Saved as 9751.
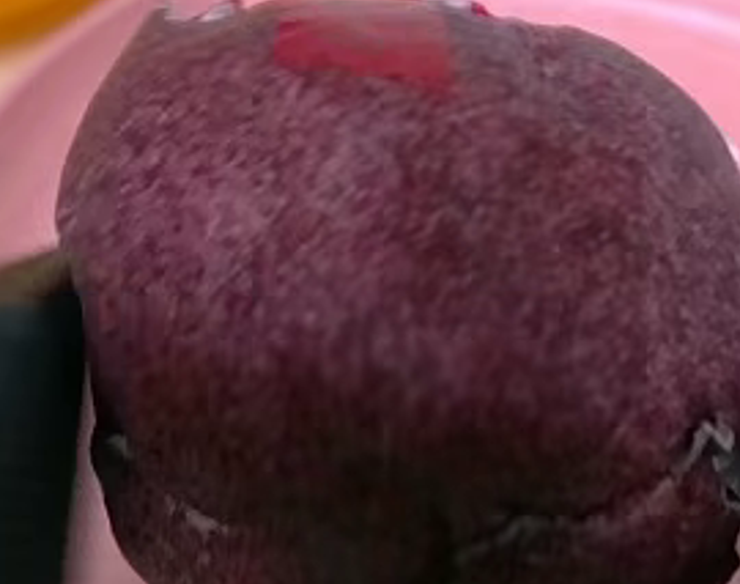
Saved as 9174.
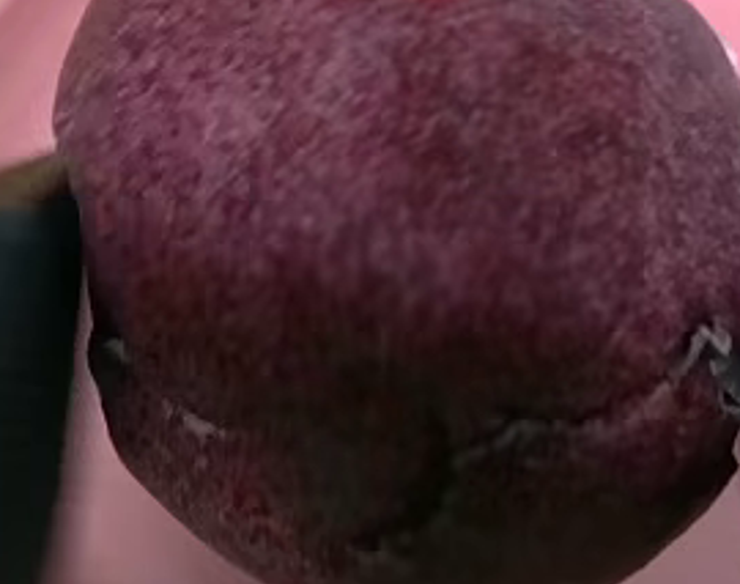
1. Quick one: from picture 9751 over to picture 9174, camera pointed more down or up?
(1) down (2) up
1
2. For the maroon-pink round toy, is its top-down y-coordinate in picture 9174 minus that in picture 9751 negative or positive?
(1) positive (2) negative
2
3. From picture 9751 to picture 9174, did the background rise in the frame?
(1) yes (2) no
1
